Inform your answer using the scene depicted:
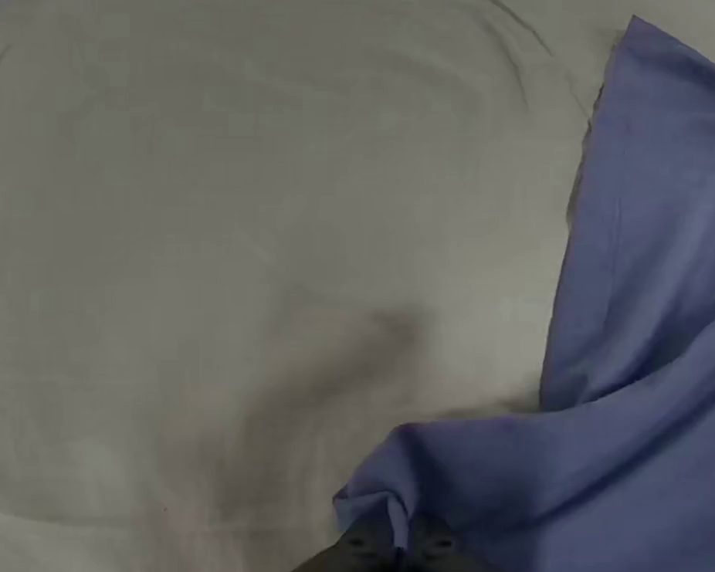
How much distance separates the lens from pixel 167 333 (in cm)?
13.7

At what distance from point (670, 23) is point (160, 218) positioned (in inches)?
19.52

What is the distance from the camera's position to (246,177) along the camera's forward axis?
6.82 inches

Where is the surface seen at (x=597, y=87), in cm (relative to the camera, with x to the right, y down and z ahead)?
(13.8, -12.2, 21.9)

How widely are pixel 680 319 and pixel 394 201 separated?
5.37 inches

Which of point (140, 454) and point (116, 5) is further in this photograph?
point (116, 5)

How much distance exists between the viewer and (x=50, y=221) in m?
0.169

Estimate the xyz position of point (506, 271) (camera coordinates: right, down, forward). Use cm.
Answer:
(5.2, -0.6, 14.7)

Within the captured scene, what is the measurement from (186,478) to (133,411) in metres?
0.028

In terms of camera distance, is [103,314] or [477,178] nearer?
[103,314]

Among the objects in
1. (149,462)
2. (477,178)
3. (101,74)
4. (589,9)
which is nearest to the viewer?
(149,462)

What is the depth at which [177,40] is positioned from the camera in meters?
0.252

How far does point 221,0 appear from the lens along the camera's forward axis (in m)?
0.289

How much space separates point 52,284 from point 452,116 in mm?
187

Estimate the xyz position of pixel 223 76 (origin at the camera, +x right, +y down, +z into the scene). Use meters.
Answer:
(-0.075, -0.115, 0.219)

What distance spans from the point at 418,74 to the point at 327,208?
0.106m

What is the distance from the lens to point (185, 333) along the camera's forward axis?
0.137 meters

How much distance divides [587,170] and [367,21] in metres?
0.170

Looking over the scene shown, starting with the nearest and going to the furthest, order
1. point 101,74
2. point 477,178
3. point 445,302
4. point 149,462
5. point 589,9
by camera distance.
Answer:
point 149,462 < point 445,302 < point 477,178 < point 101,74 < point 589,9

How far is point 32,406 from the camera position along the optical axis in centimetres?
12.5

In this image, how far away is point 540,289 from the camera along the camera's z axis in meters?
0.145

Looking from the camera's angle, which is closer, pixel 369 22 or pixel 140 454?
pixel 140 454

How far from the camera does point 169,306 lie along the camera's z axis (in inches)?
5.61
